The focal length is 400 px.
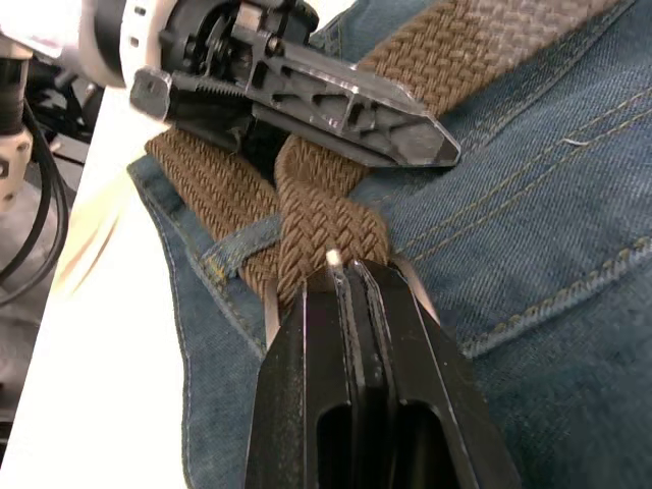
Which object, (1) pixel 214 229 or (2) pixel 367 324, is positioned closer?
(2) pixel 367 324

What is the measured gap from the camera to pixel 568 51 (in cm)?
12.2

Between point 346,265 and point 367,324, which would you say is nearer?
point 367,324

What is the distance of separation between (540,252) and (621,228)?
1.7 cm

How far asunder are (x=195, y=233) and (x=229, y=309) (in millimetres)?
38

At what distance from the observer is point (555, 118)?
111mm

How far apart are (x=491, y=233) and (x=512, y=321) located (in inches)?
0.92

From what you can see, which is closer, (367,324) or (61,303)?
(367,324)

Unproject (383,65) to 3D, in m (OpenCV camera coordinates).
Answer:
(0.019, -0.058, 0.132)

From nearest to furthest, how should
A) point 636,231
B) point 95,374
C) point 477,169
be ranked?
point 636,231, point 477,169, point 95,374

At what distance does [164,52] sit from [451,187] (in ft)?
0.350

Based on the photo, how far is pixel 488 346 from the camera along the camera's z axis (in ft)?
0.300

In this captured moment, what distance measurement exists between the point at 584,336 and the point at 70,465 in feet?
0.713

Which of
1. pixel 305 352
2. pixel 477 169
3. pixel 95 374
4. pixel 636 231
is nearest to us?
pixel 305 352

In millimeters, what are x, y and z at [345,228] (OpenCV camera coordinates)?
(5, -3, 105)

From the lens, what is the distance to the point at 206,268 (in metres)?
0.140

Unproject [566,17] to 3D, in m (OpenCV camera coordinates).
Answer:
(0.073, -0.068, 0.120)

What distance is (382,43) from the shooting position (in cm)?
13.4

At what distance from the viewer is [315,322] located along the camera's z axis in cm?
6.7

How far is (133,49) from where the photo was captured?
0.137 m

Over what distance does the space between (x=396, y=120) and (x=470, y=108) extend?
0.090ft

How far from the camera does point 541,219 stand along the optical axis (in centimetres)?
9.7

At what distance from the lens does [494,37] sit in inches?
5.00
